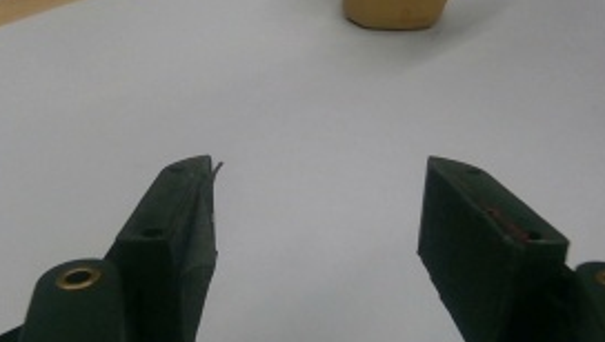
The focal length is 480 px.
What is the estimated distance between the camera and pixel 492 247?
0.256ft

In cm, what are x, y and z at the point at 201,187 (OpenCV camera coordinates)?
(-2.0, 0.3, 9.4)

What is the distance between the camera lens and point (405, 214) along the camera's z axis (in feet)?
0.83

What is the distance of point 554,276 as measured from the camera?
0.243 feet

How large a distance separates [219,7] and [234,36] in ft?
0.15

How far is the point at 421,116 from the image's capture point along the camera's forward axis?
11.98 inches

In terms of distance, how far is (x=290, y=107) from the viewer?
30.8 centimetres

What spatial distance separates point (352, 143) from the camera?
287 millimetres

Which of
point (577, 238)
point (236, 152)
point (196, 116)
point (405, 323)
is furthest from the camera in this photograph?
point (196, 116)

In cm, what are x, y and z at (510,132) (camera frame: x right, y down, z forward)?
(12.4, -2.3, 29.6)

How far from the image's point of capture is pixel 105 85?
32.0 cm

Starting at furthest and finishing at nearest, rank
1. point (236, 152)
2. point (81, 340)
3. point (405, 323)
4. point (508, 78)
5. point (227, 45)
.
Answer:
1. point (227, 45)
2. point (508, 78)
3. point (236, 152)
4. point (405, 323)
5. point (81, 340)

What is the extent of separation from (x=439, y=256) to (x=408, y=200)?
0.17 metres

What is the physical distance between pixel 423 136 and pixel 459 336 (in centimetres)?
12.3

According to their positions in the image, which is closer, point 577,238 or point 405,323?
point 405,323

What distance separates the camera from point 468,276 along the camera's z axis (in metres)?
0.09

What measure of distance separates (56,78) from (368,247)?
0.795 feet

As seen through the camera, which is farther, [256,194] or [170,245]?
[256,194]

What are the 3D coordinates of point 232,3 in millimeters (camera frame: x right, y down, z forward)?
(-59, -139, 397)

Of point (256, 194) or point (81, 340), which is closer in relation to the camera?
point (81, 340)

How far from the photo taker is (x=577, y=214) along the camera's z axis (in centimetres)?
25.5

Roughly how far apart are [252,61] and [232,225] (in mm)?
144

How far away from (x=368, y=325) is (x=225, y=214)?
9.0 centimetres
